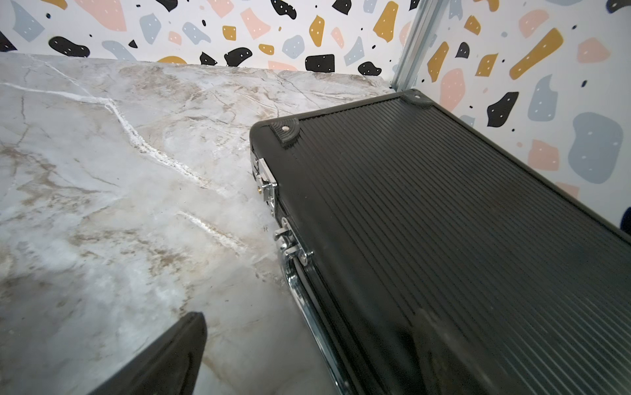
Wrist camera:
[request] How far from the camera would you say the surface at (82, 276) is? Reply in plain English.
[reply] Measured from the camera, the surface at (82, 276) is 151 mm away.
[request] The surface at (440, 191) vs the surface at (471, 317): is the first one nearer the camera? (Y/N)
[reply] N
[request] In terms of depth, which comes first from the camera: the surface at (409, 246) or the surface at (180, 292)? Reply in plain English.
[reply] Of the surface at (409, 246) and the surface at (180, 292), the shallower in depth is the surface at (409, 246).
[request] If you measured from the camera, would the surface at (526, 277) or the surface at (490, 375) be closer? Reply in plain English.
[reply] Of the surface at (526, 277) and the surface at (490, 375), the shallower in depth is the surface at (490, 375).
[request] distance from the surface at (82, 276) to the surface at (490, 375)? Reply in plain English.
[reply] The distance separating the surface at (82, 276) and the surface at (490, 375) is roughly 225 mm.
